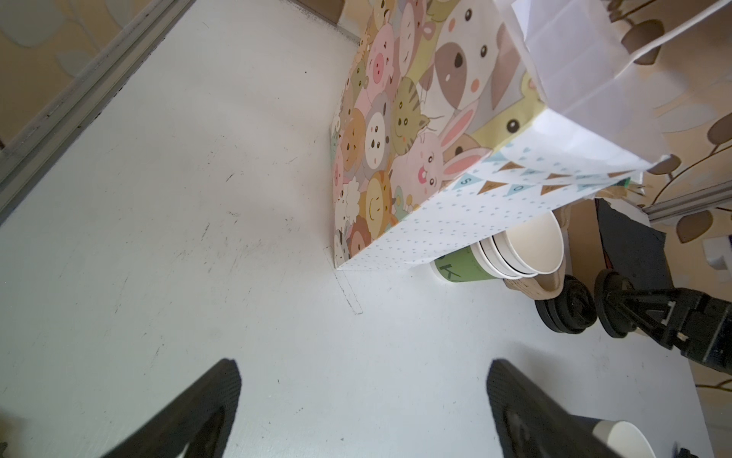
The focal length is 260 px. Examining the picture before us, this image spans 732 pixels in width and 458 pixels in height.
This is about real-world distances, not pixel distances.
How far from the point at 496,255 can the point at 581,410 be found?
34.1 cm

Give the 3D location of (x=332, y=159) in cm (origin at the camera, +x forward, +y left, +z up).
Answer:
(36.1, 4.7, 9.3)

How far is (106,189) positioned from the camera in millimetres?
264

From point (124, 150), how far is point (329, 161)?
0.233 m

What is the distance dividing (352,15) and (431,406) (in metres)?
0.616

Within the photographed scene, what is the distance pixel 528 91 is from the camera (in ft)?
0.327

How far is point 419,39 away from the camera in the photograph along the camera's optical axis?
0.524ft

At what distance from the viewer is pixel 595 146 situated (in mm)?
114

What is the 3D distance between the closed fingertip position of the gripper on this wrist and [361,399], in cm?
23.4

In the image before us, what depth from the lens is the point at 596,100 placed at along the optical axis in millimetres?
181

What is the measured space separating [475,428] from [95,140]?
1.791ft

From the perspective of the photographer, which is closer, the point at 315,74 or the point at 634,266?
the point at 315,74

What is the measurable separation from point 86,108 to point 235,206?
0.656 ft

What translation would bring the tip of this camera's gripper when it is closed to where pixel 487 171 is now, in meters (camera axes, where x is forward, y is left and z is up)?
(0.039, -0.064, 0.079)

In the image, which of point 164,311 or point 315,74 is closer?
point 164,311

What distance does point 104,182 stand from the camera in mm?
265

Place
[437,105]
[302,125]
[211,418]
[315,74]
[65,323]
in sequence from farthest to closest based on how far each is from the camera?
[315,74]
[302,125]
[65,323]
[437,105]
[211,418]

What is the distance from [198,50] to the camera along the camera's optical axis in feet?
1.155

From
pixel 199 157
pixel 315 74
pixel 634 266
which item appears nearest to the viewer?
pixel 199 157

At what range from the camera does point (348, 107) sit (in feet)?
1.008

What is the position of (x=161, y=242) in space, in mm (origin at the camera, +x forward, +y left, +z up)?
(267, 214, -12)

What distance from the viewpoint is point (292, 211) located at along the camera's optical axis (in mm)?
329

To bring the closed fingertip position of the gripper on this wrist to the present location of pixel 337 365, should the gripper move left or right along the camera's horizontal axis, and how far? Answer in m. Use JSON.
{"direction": "left", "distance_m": 0.031}

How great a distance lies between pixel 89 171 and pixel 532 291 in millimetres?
548

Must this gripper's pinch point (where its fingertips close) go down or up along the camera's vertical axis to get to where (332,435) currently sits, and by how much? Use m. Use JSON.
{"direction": "down", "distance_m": 0.152}

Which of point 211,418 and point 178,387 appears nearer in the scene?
point 211,418

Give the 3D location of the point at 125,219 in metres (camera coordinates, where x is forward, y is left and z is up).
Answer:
(0.261, 0.246, 0.010)
